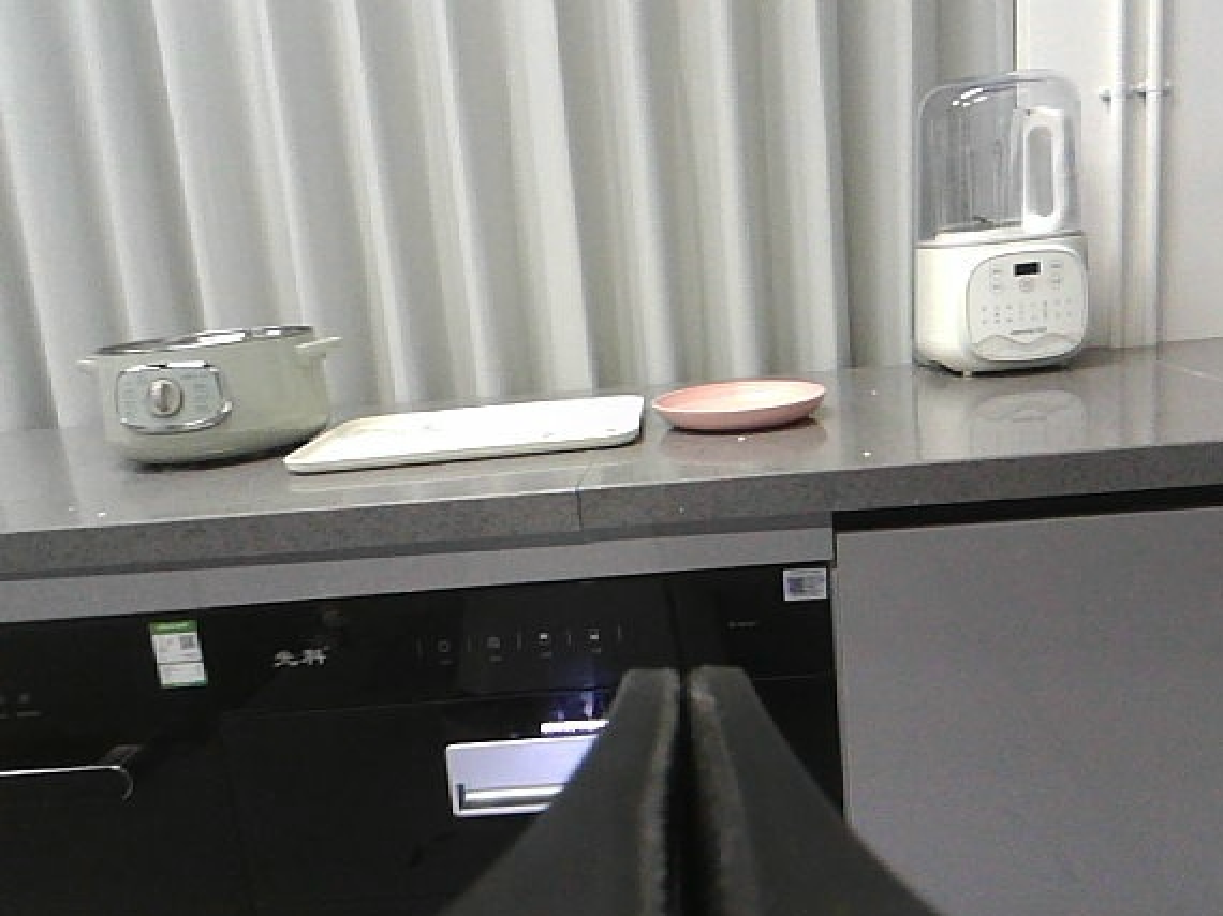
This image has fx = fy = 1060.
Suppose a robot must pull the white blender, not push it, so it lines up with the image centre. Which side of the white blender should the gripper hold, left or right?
left
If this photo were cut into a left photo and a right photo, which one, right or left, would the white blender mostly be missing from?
left
